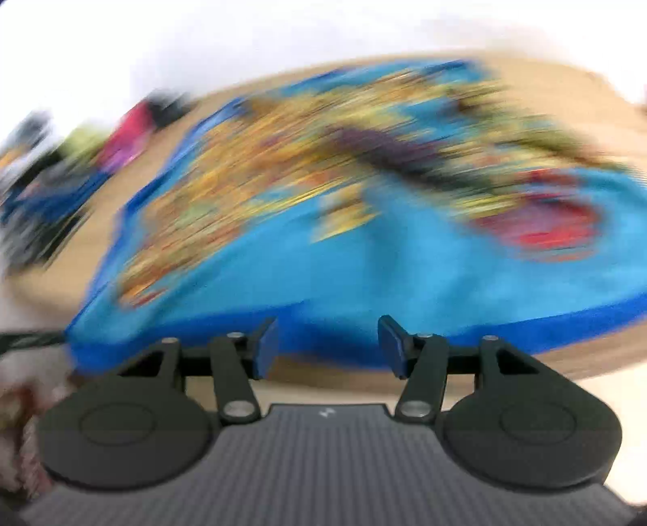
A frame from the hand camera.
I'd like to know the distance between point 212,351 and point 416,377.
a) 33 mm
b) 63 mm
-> b
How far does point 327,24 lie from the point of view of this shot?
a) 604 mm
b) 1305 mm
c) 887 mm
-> a
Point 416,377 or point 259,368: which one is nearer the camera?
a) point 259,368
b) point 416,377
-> b
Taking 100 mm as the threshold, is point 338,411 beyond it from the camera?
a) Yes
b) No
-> b
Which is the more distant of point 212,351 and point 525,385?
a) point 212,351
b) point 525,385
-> a
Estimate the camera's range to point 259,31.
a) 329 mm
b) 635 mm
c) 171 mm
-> b
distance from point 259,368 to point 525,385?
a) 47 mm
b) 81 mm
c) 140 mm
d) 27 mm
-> b
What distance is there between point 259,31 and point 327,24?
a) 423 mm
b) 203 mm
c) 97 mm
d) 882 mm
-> b
